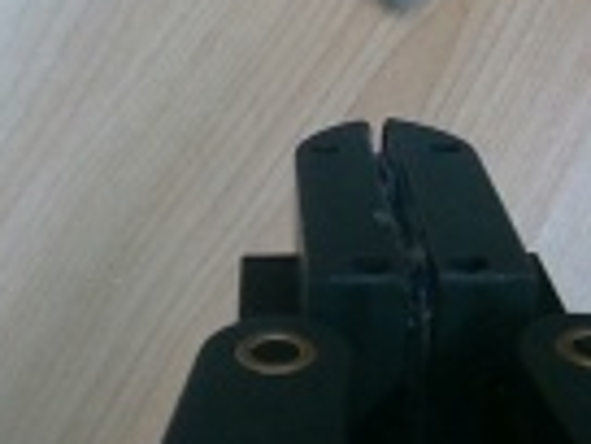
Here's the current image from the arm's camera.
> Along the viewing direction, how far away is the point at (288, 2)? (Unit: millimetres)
about 196 millimetres
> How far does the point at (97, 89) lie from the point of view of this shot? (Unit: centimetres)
about 18.7 centimetres
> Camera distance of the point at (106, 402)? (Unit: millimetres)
about 176 millimetres
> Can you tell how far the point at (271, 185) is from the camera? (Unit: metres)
about 0.188 metres
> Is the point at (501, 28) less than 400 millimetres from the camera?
yep
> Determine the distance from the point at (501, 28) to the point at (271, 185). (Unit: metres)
about 0.061 metres
